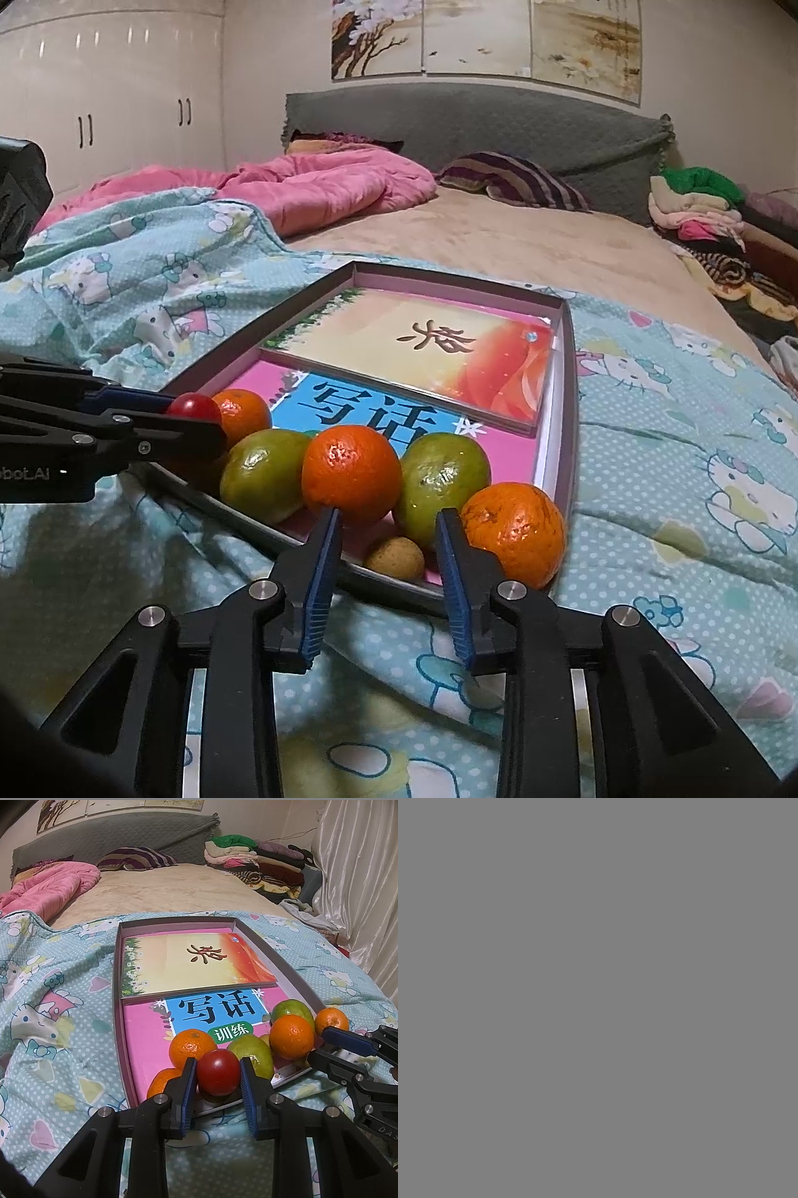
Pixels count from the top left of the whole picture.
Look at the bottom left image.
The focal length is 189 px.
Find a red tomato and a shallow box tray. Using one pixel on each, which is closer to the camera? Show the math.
Red tomato: at (219, 1072), depth ≈ 10.5 cm
Shallow box tray: at (116, 971), depth ≈ 18.9 cm
Comparison: 10.5 < 18.9
Closer: red tomato
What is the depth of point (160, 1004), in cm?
19.9
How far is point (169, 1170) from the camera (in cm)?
10.0
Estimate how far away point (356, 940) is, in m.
1.13
